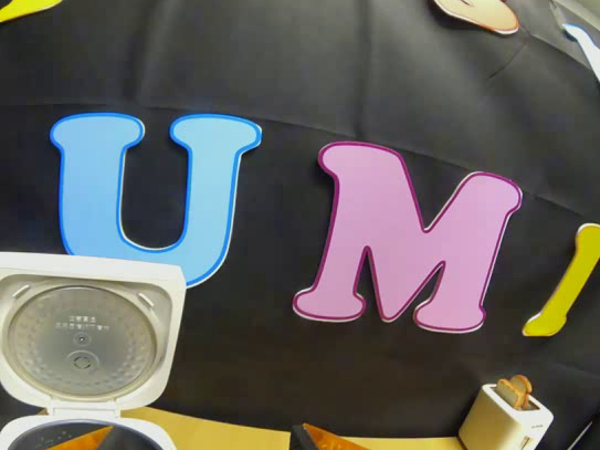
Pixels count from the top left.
### More than 100 cm between the camera and the surface at (x=224, y=174)?
a. No b. Yes
a. No

### Would you say the surface at (x=371, y=101) or the surface at (x=3, y=323) is farther from the camera?
a. the surface at (x=3, y=323) b. the surface at (x=371, y=101)
b. the surface at (x=371, y=101)

### Which is the more distant of the surface at (x=106, y=200) and the surface at (x=506, y=307)?
a. the surface at (x=506, y=307) b. the surface at (x=106, y=200)
a. the surface at (x=506, y=307)

### Please tell me the depth of the surface at (x=232, y=449) as seen from the camera.
a. 55.9 cm b. 84.3 cm
a. 55.9 cm

